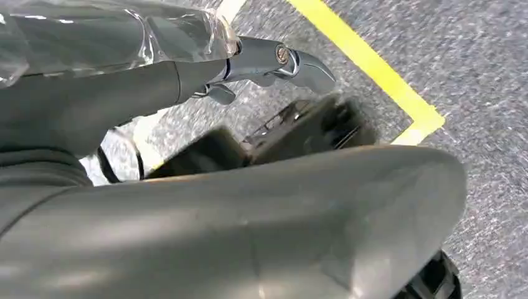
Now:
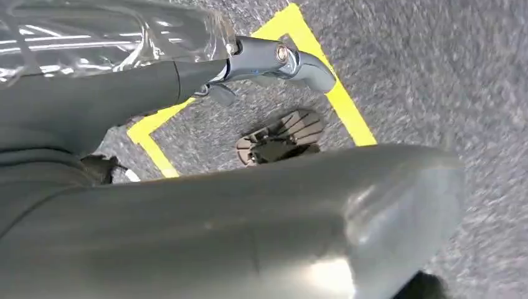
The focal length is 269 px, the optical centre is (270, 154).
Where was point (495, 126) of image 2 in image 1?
[516, 59]
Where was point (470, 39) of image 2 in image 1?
out of view
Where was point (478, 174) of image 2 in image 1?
[507, 117]
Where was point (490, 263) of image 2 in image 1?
out of view
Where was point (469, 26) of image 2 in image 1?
out of view
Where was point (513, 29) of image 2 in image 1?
out of view
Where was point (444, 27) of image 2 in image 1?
out of view
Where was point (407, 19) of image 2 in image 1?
out of view
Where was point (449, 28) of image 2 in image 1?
out of view
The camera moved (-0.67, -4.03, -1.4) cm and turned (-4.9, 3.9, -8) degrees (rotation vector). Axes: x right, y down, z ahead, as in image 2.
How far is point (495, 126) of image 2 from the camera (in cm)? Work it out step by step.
Match in image 1: (516, 59)
Lens distortion: small
With the camera's turn undone = (516, 59) rotated by (4.9, -3.9, 8) degrees = (502, 72)
Shift in y = 72 - 126 = -54 px
Pixels from centre = 72 - 154 = -82 px
Depth = (focal length * move down - pixels from centre * move ahead) / shift = (269 * (-4.03) - (-82) * (-1.4)) / (-54) = (-1084.07 - 114.8) / (-54) = -1198.87 / (-54) = 22.2 cm
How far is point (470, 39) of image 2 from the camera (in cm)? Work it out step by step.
Match in image 1: out of view, so can't triangulate
Depth by eye ~ 20.3 cm
